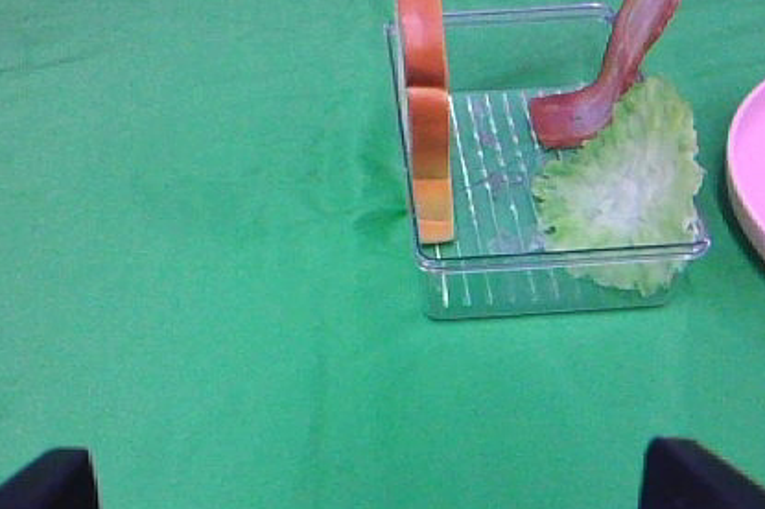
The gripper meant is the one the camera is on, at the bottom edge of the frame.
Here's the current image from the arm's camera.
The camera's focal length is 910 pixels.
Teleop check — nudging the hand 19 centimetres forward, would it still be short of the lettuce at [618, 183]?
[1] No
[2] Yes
[2] Yes
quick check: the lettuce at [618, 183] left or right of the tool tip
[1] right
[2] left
[1] right
